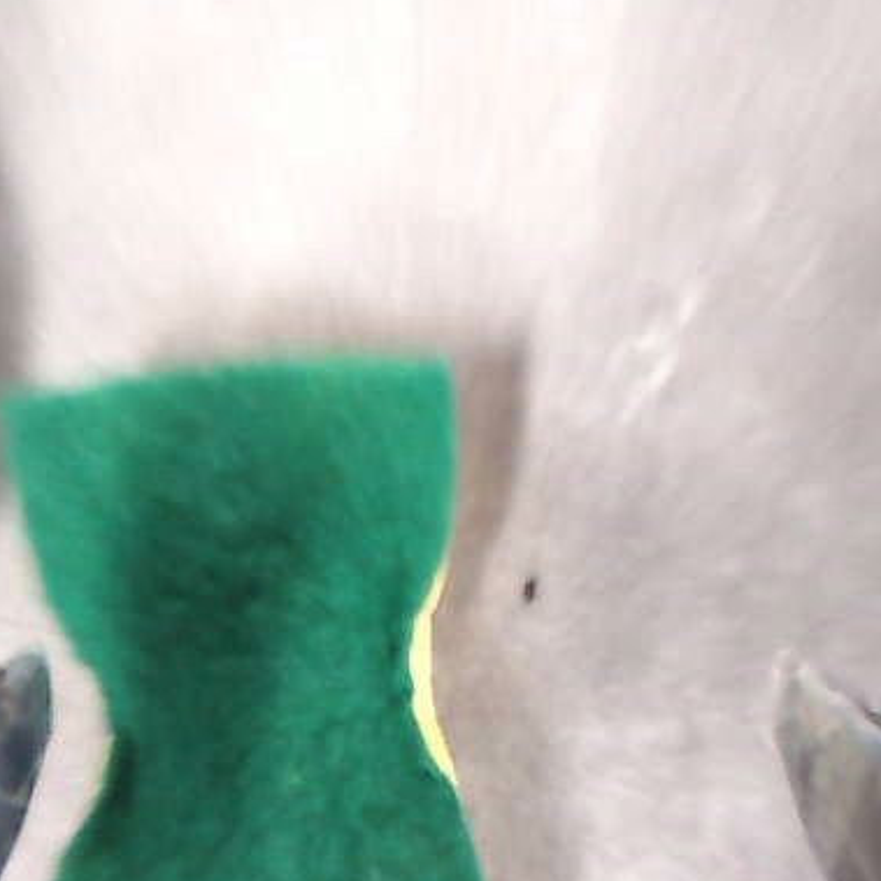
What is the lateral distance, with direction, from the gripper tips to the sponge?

left by 2.4 centimeters

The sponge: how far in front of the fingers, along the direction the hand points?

1.9 centimeters

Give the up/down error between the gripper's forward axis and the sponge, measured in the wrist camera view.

up by 1.4 centimeters

